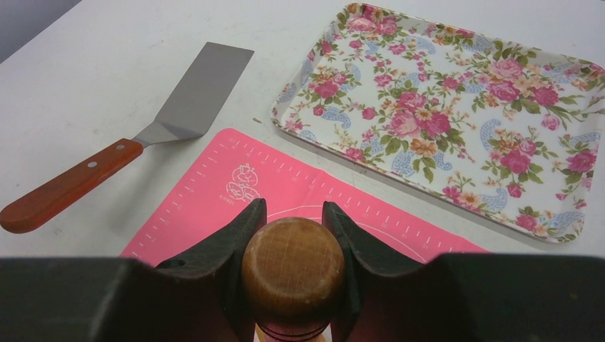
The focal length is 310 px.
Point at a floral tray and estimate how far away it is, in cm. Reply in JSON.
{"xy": [452, 107], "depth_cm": 32.3}
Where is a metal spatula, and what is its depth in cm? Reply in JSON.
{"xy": [194, 103], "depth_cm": 36.5}
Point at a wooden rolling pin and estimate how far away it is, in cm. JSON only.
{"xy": [292, 263], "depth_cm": 8.0}
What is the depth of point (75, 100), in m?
0.39
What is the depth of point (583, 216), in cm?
24.7
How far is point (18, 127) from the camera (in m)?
0.38
